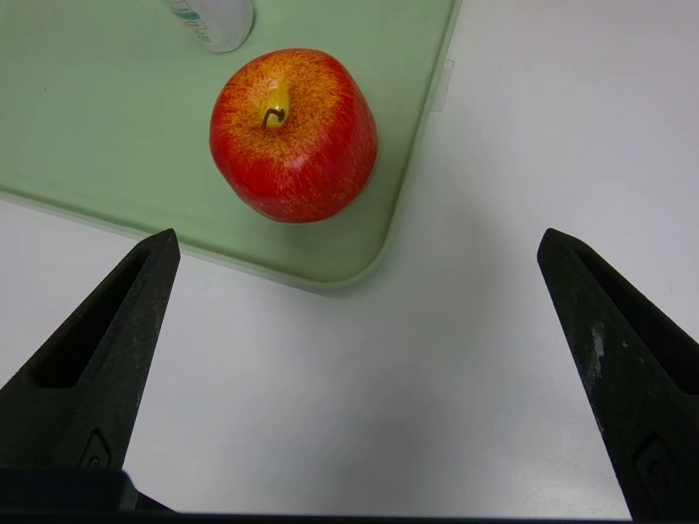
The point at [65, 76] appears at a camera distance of 335 mm.
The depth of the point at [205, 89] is 299 mm.
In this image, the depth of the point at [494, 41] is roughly 258 mm.
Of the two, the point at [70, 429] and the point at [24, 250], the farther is the point at [24, 250].
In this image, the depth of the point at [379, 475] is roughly 233 mm.
